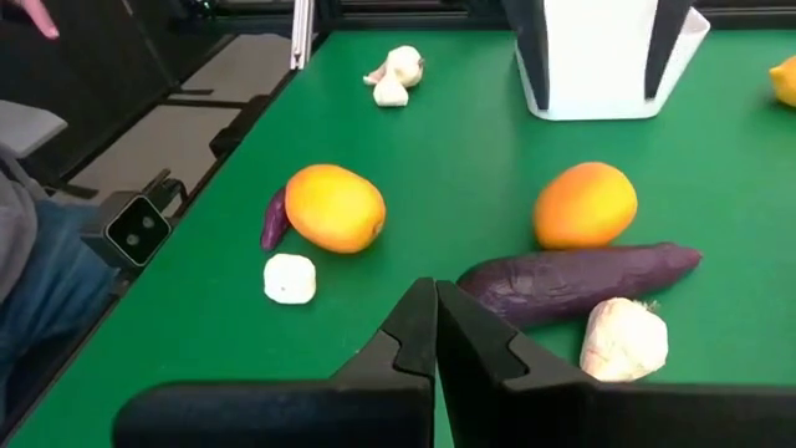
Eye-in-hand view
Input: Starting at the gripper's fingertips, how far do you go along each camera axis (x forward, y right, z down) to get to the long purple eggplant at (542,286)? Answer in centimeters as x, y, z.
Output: (11.5, 7.0, 1.6)
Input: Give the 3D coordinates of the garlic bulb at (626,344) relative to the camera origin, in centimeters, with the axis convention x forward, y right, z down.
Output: (20.1, 11.4, 6.0)
